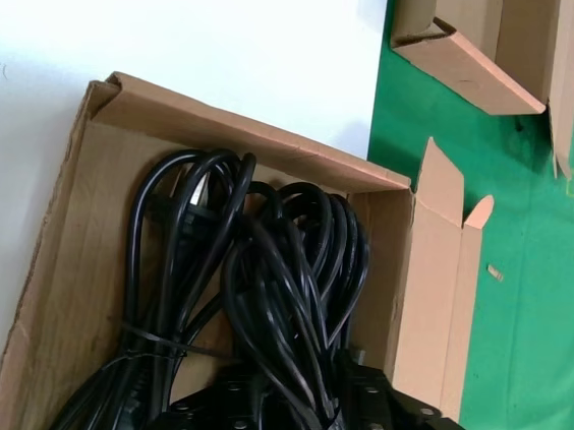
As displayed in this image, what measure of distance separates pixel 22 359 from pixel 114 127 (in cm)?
10.9

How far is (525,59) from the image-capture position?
40.6 centimetres

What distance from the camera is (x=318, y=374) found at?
15.2 centimetres

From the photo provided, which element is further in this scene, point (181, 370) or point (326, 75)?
point (326, 75)

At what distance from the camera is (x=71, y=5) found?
0.175m

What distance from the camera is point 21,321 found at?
0.157 metres

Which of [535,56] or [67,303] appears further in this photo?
[535,56]

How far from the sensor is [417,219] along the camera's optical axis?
326mm

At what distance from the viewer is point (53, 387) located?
179 millimetres

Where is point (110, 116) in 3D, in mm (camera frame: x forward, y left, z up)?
(175, 78, 44)

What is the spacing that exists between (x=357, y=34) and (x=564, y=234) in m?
0.459

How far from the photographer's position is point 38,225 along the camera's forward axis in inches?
6.76

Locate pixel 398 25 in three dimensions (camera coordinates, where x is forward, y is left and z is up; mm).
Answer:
(309, -87, 147)

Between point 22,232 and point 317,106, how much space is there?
185 millimetres

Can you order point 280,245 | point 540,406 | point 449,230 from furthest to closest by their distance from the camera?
point 540,406
point 449,230
point 280,245

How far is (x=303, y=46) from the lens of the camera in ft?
0.846

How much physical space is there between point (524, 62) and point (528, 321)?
0.314m

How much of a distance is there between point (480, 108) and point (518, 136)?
9.7cm

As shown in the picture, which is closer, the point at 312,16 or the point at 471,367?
the point at 312,16

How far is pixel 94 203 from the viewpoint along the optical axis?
0.186 m

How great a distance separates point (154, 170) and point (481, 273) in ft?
1.230

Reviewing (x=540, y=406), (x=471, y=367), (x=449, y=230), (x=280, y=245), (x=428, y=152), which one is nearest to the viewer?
(x=280, y=245)

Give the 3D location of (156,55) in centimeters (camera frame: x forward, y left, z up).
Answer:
(19.9, 6.6, 8.1)
